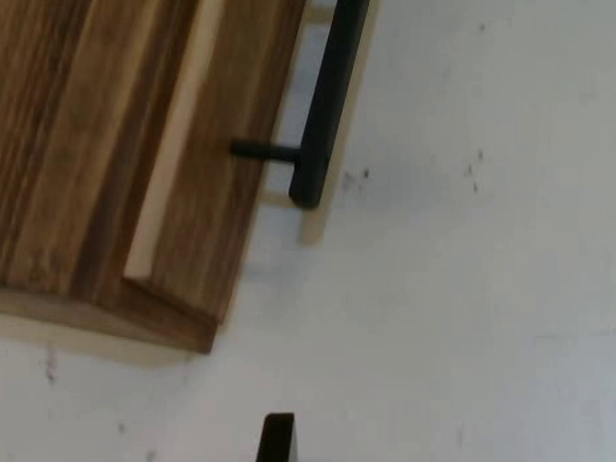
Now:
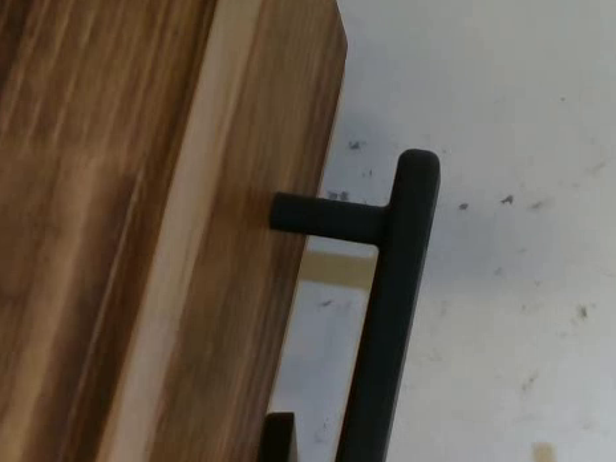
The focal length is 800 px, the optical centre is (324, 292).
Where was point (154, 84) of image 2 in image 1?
out of view
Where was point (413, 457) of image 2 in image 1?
[374, 122]
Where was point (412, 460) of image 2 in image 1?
[373, 123]
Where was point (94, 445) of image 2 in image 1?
[187, 28]
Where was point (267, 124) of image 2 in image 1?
out of view
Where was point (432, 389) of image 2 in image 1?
[387, 82]
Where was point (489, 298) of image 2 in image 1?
[425, 25]
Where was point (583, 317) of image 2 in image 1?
[482, 32]
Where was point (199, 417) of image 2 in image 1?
[241, 48]
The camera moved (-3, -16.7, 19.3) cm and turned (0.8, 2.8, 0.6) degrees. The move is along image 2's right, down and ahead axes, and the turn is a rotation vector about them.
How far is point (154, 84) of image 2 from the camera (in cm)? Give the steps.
Same point in image 1: out of view, so can't triangulate
Depth ≈ 22.7 cm
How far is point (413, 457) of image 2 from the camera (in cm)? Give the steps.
Same point in image 1: (374, 122)
Lens distortion: small
Without the rotation = (374, 122) rotated by (-0.8, -2.8, -0.6) degrees = (333, 134)
Parallax in y = 134 − 457 = -323 px
Pixels from centre = 134 − 292 = -158 px
Depth = (focal length × move down − pixels from centre × move ahead) ÷ parallax = (800 × (-16.7) − (-158) × 19.3) ÷ (-323) = (-13360 − (-3049.4)) ÷ (-323) = -10310.6 ÷ (-323) = 31.9 cm
